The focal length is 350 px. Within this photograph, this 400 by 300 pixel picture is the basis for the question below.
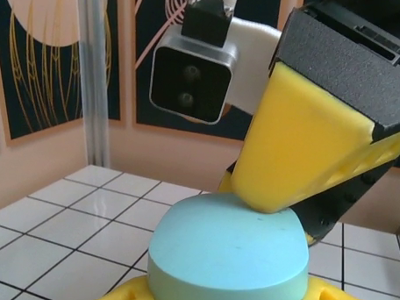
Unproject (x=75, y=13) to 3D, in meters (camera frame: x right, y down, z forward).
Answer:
(-0.268, -0.292, 0.777)

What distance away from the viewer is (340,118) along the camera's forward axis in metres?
0.090

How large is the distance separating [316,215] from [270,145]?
0.099 meters

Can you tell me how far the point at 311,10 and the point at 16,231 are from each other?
23.22 inches

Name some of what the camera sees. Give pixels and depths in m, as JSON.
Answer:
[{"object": "case", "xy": [228, 277], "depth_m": 0.067}]

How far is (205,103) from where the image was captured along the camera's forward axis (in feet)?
0.633

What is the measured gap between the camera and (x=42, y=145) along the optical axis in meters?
0.740

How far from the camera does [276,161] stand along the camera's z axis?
95 mm

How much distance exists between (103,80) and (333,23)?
0.765 metres

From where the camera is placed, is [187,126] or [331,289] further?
[187,126]

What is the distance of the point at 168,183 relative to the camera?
2.597 ft

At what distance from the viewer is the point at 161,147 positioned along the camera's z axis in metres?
0.846

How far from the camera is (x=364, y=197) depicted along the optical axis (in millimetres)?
705

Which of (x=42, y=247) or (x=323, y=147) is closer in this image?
(x=323, y=147)

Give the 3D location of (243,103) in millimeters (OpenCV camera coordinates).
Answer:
(25, -26, 201)

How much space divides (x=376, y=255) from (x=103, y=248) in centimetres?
45.6

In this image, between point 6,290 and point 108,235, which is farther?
point 108,235

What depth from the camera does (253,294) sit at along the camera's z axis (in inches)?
2.55
